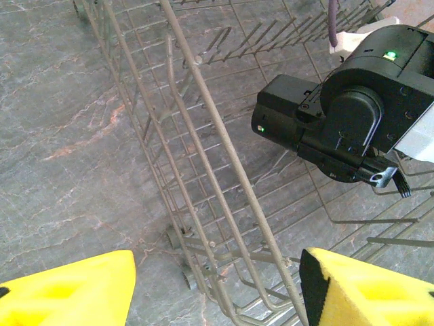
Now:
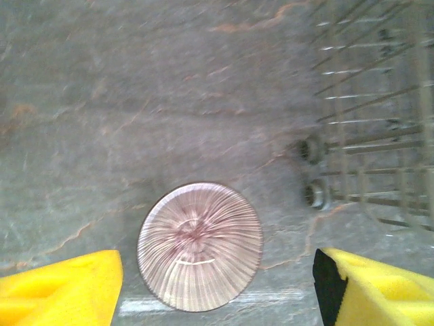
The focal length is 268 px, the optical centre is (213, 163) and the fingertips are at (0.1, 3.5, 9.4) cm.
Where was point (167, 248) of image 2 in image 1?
out of view
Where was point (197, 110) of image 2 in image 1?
[54, 242]
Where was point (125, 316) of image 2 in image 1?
out of view
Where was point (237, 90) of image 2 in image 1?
[91, 206]
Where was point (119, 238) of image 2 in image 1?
out of view
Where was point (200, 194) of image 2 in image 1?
out of view
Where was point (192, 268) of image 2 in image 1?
out of view
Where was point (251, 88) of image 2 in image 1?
[104, 198]
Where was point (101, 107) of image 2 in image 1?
out of view
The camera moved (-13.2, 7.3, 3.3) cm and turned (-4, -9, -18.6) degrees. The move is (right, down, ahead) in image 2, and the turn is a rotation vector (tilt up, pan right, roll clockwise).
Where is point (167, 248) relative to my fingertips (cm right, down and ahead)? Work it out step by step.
Match in image 1: out of view, so can't triangulate
Depth ≈ 26.6 cm
Right of the camera = (x - centre x) × depth / focal length = (167 - 213) × 26.6 / 268 = -4.6 cm
Down from the camera = (y - centre y) × depth / focal length = (248 - 163) × 26.6 / 268 = 8.4 cm
From the fingertips = (right, down, depth) - fingertips = (-4.6, 8.4, 26.6) - (0.1, 3.5, 9.4) = (-4.7, 4.9, 17.2) cm
Between the fingers? no
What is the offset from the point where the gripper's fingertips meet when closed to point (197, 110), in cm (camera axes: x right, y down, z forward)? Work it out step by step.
Match in image 1: (54, 242)
Lens distortion: small
Corrected for the turn = (54, 242) rotated by (4, 9, 18.6) degrees = (95, 174)
Shift in x = 95 - 197 = -102 px
Pixels from centre = 95 - 213 = -118 px
Depth = (focal length × move right - pixels from centre × move ahead) / shift = (268 × (-13.2) - (-118) × 3.3) / (-102) = (-3537.6 - (-389.4)) / (-102) = -3148.2 / (-102) = 30.9 cm
Right of the camera = (x - centre x) × depth / focal length = (197 - 213) × 30.9 / 268 = -1.8 cm
Down from the camera = (y - centre y) × depth / focal length = (110 - 163) × 30.9 / 268 = -6.1 cm
From the fingertips = (right, down, depth) - fingertips = (-1.8, -6.1, 30.9) - (0.1, 3.5, 9.4) = (-1.9, -9.6, 21.5) cm
Between the fingers? no
